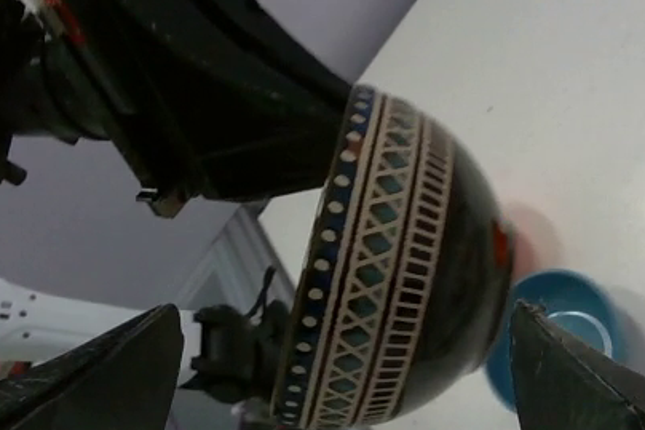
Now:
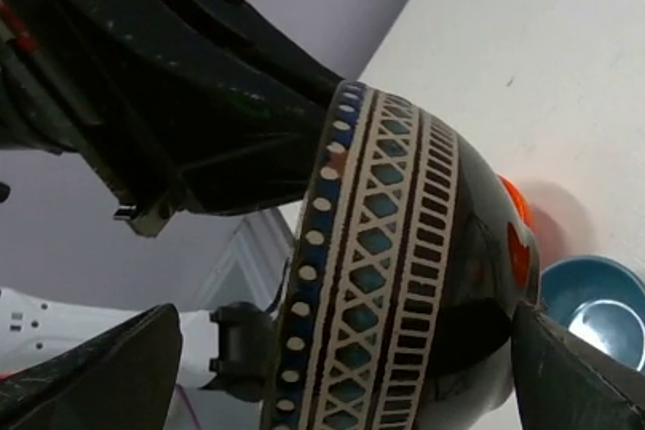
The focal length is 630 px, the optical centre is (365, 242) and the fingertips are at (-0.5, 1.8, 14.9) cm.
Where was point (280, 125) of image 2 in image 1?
[293, 122]
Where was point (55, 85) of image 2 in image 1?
[97, 76]
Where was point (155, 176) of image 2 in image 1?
[177, 163]
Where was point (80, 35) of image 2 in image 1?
[125, 34]
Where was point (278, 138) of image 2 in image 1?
[291, 133]
